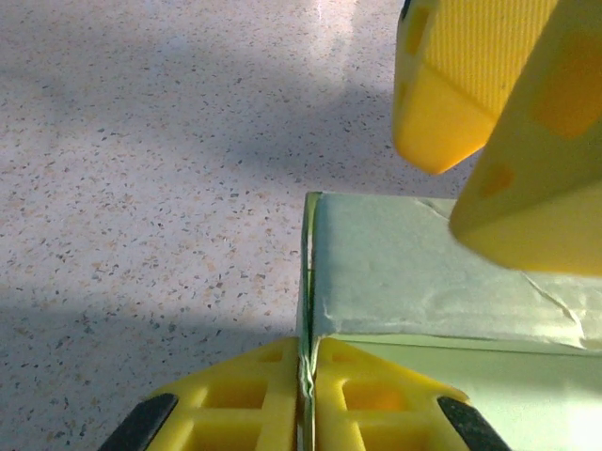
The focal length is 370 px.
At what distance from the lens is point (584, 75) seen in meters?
0.041

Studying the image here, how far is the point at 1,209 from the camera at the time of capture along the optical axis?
7.71 inches

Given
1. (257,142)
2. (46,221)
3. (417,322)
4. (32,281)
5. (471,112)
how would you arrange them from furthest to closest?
(257,142) > (46,221) > (32,281) > (471,112) > (417,322)

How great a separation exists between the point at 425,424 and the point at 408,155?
5.9 centimetres

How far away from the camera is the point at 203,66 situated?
29.7 cm

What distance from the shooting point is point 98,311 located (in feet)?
0.546

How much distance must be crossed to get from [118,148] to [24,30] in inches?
7.14

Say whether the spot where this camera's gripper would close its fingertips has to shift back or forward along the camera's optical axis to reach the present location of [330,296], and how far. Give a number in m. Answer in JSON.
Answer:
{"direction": "back", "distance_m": 0.030}

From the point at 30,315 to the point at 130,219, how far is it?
0.064m

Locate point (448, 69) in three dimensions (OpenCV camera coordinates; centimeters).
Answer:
(3.2, -3.4, 7.9)

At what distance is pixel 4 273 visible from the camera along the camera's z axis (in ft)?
0.570

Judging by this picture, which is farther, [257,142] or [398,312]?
[257,142]

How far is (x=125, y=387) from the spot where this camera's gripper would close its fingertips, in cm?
9.7

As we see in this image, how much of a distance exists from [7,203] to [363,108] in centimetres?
23.6

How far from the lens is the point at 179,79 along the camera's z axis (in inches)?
11.10

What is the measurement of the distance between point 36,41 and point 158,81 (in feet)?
0.385

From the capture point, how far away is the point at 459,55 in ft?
0.254

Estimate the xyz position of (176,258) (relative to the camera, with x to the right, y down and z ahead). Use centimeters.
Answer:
(-6.4, 1.7, 18.7)

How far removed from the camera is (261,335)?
0.545 ft

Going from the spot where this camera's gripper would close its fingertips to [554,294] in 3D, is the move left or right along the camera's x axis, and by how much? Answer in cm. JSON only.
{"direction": "right", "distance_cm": 4.7}

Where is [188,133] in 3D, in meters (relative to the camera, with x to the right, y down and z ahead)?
(-0.075, -0.061, 0.245)

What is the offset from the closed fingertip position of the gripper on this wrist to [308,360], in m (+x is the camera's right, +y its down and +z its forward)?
(0.000, -0.008, -0.022)

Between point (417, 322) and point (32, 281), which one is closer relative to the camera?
point (417, 322)

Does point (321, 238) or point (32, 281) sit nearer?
point (321, 238)

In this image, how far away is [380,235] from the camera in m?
0.071

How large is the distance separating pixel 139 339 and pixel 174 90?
190 mm

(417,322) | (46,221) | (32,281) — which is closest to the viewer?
(417,322)
